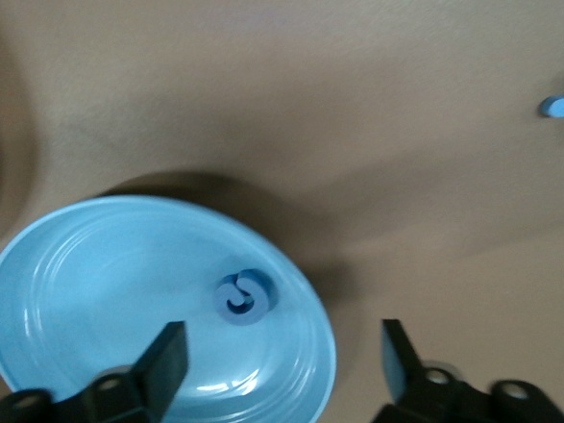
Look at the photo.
How far is the blue plate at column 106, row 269 from me, looking through this camera?
Looks like 213 mm.
How far does the blue plate sit to either side of the jaws?
106 mm to the left or so.
Up or down in my own frame, to aim at the blue plate?
Up, in the image.
